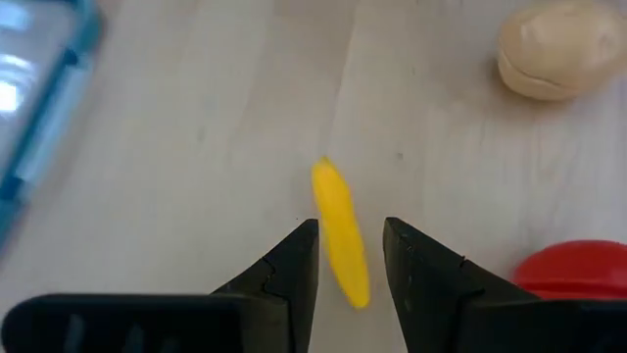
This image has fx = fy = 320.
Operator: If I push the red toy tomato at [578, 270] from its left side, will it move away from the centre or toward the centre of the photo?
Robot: away from the centre
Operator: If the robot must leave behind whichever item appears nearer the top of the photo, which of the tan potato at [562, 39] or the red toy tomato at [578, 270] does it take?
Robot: the red toy tomato
